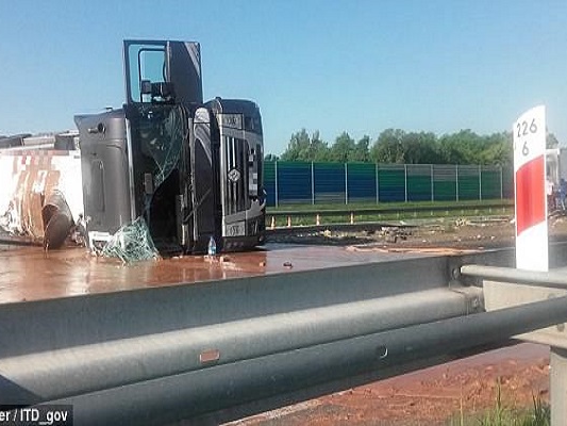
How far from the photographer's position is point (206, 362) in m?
2.75

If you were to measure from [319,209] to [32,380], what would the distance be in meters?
37.3

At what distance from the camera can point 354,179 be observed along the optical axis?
46.8 meters

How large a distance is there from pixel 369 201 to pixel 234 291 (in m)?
44.7

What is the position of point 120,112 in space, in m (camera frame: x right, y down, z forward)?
(-1.26, -0.78, 5.82)

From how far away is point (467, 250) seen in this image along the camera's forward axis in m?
4.54

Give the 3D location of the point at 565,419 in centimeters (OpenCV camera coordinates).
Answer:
(133, 97, 357)

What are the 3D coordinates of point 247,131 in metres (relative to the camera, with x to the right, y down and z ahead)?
(-0.30, -0.67, 6.18)

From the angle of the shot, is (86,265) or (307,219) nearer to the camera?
(86,265)

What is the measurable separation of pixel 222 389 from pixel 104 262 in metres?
3.86

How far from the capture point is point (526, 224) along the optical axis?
3.84 meters

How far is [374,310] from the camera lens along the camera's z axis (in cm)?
348

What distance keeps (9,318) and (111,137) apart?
3483mm

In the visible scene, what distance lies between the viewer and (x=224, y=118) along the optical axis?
19.6 feet

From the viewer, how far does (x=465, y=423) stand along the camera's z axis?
16.2ft

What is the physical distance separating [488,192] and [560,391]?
171 feet

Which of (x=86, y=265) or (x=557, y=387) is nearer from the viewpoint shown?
(x=557, y=387)

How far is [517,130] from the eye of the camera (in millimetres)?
3703

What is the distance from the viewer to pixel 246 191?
6230mm

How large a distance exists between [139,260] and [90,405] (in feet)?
12.9

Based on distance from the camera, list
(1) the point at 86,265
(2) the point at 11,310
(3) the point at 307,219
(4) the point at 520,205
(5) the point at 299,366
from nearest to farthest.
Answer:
(5) the point at 299,366, (2) the point at 11,310, (4) the point at 520,205, (1) the point at 86,265, (3) the point at 307,219

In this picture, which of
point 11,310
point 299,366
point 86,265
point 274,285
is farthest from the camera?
point 86,265

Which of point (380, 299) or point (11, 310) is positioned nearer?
point (11, 310)
